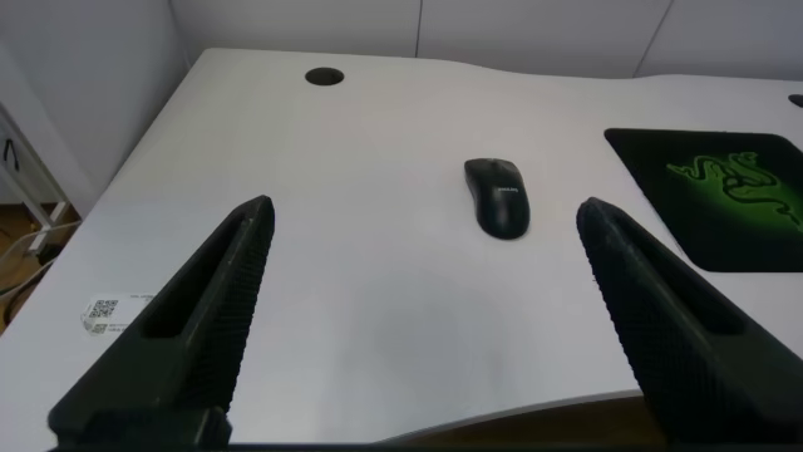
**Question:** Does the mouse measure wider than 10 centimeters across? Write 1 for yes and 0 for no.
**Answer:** 0

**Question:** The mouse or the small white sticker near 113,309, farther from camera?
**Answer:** mouse

